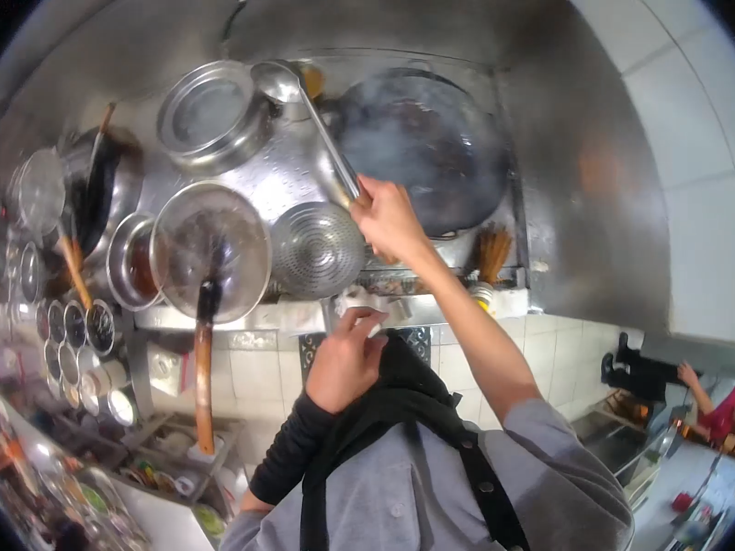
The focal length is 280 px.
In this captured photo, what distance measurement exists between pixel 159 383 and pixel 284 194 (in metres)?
1.228

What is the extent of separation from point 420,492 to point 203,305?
21.04 inches

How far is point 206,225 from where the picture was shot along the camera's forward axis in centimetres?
54.3

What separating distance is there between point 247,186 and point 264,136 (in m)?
0.158

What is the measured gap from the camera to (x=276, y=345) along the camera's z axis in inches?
59.41

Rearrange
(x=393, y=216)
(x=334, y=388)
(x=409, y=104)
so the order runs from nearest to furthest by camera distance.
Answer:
(x=334, y=388) < (x=393, y=216) < (x=409, y=104)

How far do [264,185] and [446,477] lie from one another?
81.0 cm

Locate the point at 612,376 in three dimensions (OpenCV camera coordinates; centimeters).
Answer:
(214.9, 87.1, 165.7)

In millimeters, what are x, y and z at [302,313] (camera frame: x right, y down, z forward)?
(-166, 96, 700)

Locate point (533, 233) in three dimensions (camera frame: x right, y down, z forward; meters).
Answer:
(0.522, -0.135, 0.771)

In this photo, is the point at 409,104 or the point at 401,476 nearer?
the point at 401,476

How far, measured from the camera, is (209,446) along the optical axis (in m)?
0.524

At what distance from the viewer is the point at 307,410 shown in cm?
32.5

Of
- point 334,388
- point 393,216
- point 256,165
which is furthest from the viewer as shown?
point 256,165

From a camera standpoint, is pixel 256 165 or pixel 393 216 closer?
pixel 393 216

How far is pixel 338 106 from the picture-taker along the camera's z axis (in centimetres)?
63.4

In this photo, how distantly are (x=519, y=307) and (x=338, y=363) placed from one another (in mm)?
655

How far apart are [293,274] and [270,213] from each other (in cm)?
20.6

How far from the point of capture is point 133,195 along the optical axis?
0.679 m

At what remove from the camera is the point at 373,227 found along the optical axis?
35.5 centimetres

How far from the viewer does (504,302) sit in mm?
750

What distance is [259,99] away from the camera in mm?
639
